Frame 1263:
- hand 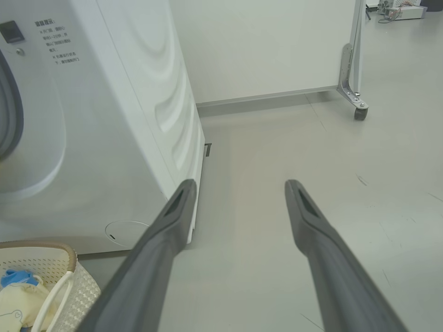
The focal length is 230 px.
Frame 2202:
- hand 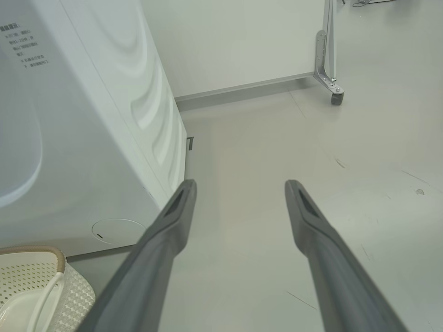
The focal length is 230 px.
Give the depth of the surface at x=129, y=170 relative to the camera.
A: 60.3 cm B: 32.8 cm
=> B
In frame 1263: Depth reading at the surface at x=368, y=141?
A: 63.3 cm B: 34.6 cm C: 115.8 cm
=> A
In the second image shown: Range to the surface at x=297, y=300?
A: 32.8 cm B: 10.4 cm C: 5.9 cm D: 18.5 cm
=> A
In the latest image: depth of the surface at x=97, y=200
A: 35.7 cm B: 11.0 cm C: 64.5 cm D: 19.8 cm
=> A
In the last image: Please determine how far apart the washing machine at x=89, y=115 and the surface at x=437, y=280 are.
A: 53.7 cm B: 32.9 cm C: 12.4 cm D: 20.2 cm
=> A
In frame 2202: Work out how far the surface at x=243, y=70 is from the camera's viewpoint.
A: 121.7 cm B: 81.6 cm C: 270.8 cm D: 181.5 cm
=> B
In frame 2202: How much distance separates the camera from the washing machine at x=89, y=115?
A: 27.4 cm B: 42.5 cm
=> A
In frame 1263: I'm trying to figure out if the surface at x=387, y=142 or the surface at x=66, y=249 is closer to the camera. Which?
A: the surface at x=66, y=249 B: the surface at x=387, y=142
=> A
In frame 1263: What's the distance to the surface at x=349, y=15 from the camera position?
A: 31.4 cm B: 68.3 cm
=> B
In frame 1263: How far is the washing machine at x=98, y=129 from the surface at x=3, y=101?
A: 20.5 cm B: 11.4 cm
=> B
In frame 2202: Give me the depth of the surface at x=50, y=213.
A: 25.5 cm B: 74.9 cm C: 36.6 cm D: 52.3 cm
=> C
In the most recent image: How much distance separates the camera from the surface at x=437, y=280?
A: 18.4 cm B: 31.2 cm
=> B
